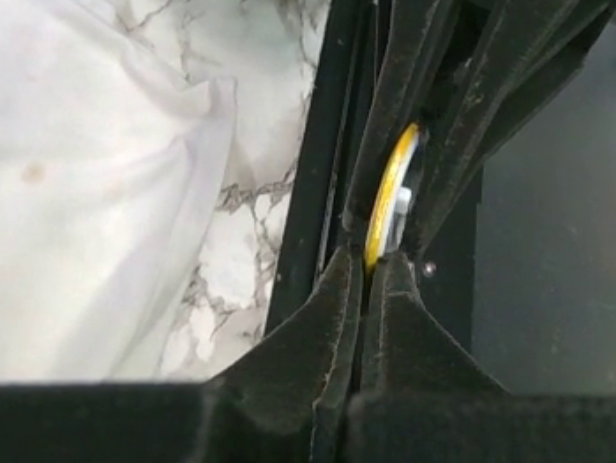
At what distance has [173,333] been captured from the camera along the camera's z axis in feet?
1.19

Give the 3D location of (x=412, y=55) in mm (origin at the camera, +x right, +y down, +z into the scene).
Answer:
(21, -35, 136)

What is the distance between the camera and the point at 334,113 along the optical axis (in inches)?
18.33

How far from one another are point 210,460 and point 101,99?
0.35 m

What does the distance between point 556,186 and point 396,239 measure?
1.630 feet

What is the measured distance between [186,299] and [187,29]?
6.28 inches

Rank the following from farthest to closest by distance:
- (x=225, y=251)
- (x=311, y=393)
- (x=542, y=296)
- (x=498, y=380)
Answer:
(x=542, y=296)
(x=498, y=380)
(x=225, y=251)
(x=311, y=393)

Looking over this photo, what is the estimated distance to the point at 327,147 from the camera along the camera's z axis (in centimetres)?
45.3

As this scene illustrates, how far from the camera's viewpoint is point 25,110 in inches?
13.62

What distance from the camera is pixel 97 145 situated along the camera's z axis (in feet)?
1.19

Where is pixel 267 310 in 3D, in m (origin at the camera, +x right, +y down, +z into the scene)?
(-0.021, 0.043, 0.397)

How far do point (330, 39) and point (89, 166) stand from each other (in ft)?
0.66

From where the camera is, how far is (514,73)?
13.0 cm

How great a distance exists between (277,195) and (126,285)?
10.9 centimetres

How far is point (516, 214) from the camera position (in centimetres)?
55.0

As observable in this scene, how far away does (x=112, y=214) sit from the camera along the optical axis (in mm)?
357

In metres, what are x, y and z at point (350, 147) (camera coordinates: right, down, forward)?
(0.029, -0.057, 0.465)

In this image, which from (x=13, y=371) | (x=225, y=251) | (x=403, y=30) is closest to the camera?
(x=403, y=30)

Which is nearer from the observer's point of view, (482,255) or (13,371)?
(13,371)

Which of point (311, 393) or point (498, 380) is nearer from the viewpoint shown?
point (311, 393)

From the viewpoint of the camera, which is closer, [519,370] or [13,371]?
[13,371]

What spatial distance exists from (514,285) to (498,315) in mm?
33

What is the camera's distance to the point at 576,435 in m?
0.03
